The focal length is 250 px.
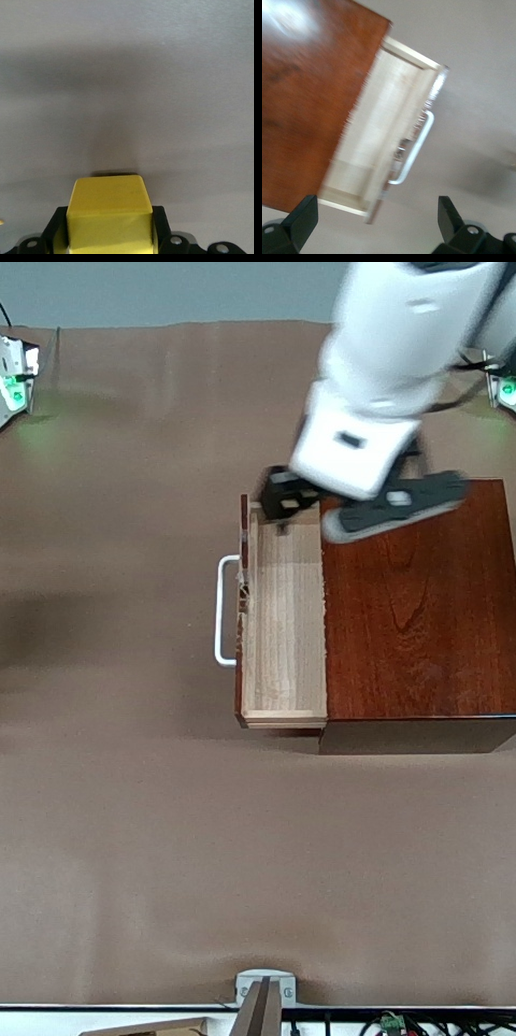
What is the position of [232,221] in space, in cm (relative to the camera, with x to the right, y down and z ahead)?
(8.7, 7.8, 20.6)

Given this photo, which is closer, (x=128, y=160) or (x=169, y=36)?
(x=169, y=36)

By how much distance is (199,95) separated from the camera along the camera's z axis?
0.174 meters

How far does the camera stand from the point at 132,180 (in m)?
0.181

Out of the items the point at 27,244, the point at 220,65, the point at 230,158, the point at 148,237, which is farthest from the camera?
the point at 230,158

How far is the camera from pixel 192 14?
0.157m

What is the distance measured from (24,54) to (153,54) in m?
0.087

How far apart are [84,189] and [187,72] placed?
0.106 metres

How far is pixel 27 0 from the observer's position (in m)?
0.159

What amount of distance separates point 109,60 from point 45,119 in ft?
0.210

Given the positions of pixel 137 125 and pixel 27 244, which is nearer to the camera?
pixel 27 244

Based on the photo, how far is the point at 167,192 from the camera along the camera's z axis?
0.657 ft

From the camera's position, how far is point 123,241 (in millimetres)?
149

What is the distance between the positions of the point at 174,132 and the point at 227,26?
0.255 feet

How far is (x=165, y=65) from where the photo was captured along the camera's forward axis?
0.168 metres

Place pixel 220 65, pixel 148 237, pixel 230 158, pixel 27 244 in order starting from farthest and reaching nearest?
pixel 230 158 → pixel 220 65 → pixel 148 237 → pixel 27 244

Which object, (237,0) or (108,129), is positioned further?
(108,129)

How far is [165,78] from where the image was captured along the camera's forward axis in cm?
17.1

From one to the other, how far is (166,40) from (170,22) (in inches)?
0.44

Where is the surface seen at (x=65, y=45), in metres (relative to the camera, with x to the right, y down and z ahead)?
(-0.041, -0.054, 0.167)

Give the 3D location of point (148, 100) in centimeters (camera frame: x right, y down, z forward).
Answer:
(1.5, -1.9, 17.6)

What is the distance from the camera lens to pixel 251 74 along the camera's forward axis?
0.548ft

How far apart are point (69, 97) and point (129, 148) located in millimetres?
58
